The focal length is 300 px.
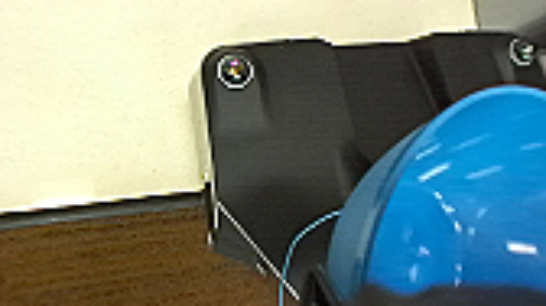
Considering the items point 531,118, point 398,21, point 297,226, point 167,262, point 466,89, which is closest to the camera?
point 531,118

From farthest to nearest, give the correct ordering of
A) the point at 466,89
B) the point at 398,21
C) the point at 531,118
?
1. the point at 398,21
2. the point at 466,89
3. the point at 531,118

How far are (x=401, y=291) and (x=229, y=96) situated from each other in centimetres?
35.6

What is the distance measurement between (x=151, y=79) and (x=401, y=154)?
0.727 metres

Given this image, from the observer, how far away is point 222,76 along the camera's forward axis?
451mm

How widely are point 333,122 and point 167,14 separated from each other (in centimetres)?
56.8

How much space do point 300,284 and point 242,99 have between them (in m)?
0.275

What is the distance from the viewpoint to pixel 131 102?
72.5cm

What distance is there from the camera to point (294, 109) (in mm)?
458

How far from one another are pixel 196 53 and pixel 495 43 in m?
0.657

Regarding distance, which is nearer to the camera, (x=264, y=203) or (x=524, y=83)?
(x=264, y=203)

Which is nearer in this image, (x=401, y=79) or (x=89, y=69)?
(x=401, y=79)

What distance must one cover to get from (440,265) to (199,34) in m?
0.761

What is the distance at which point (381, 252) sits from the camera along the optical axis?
0.165 m

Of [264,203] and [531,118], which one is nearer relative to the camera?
[531,118]

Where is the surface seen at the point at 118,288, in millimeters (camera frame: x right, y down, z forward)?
(-337, 295, 644)

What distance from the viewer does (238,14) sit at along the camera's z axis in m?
0.794

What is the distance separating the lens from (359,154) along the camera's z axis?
0.447 metres

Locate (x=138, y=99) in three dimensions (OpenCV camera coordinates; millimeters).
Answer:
(-333, -133, 728)

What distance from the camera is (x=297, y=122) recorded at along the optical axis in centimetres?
45.2

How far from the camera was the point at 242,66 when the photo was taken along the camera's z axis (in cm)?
46.0

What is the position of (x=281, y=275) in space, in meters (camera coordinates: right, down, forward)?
(0.011, 0.159, 0.385)

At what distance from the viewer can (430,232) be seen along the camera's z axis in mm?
177
